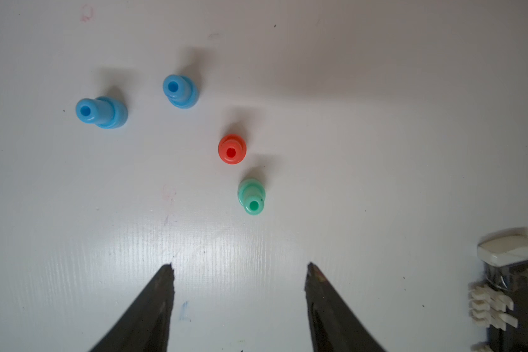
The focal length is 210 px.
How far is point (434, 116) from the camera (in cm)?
21.4
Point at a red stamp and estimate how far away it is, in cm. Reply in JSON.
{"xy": [232, 150], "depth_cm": 17.7}
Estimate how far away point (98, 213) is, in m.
0.21
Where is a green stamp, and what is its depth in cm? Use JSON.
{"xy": [251, 198], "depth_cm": 17.6}
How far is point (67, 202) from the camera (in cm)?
20.5
